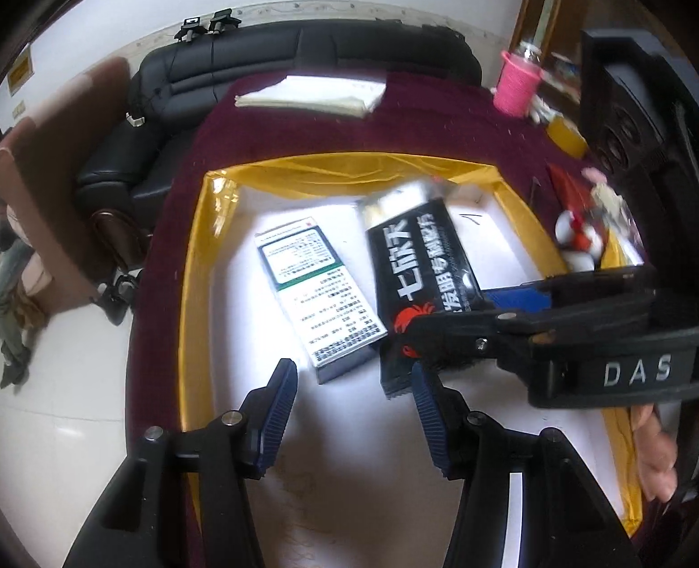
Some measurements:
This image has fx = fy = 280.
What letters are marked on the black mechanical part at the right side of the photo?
The letters DAS are marked on it.
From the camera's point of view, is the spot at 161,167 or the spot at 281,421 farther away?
the spot at 161,167
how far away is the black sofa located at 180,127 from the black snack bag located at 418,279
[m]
about 1.325 m
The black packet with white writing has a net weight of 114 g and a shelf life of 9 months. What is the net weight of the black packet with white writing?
The black packet has a net weight of 114 g.
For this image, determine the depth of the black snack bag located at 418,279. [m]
about 0.124 m
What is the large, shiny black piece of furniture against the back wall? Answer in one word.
Sofa
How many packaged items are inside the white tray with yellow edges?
There are two packaged items in the tray.
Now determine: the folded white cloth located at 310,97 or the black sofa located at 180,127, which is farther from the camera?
the black sofa
